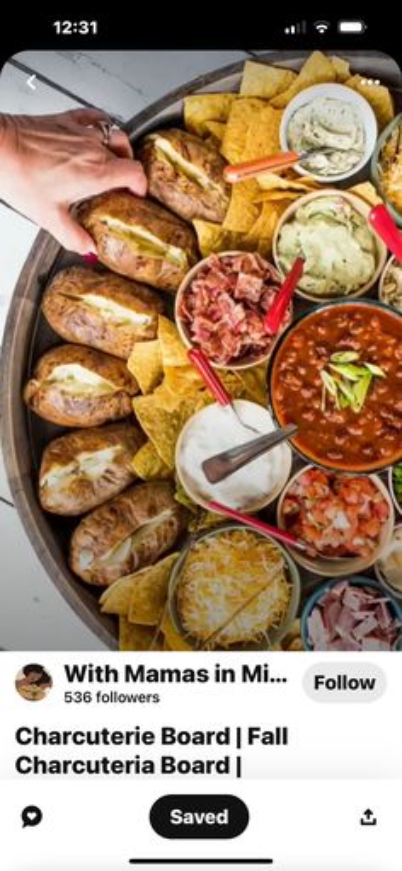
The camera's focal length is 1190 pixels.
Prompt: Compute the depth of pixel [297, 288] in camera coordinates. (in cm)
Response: I'd estimate 109.6 centimetres.

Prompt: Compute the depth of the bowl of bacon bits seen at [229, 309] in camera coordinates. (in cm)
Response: I'd estimate 109.2 centimetres.

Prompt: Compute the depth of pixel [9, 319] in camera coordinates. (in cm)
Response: I'd estimate 111.0 centimetres.

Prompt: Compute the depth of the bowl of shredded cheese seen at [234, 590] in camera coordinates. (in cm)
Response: I'd estimate 108.3 centimetres.

